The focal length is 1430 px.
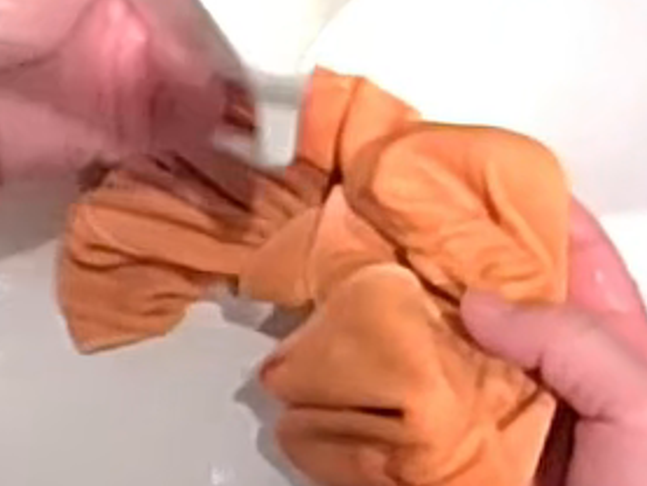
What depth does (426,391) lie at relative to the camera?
420 mm

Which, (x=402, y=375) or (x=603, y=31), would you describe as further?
(x=603, y=31)

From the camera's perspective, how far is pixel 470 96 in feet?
1.823

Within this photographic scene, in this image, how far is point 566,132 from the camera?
0.542m

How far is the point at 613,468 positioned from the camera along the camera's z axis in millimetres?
403

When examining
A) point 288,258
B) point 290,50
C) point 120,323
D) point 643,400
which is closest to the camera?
point 643,400

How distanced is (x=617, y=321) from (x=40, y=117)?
19.4 cm

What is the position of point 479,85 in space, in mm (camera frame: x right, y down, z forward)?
(60, -60, 553)

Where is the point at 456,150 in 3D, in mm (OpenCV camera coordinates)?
(43, -30, 473)

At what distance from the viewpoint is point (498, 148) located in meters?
0.471

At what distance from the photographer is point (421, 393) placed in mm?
420

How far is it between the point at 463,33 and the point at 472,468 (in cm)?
19.4

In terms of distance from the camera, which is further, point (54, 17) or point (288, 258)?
point (288, 258)

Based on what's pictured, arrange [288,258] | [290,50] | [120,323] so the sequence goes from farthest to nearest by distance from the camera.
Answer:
[120,323]
[288,258]
[290,50]

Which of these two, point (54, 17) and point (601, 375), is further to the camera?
point (54, 17)

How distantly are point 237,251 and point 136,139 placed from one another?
72mm

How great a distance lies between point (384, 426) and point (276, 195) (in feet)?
0.419

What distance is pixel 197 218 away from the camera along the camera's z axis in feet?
1.788

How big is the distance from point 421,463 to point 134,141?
153 millimetres

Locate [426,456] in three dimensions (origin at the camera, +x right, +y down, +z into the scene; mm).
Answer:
(29, 61, 421)

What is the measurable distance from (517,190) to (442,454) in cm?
9.7

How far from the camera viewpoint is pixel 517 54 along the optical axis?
1.781 feet

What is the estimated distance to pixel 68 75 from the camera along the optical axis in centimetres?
48.0
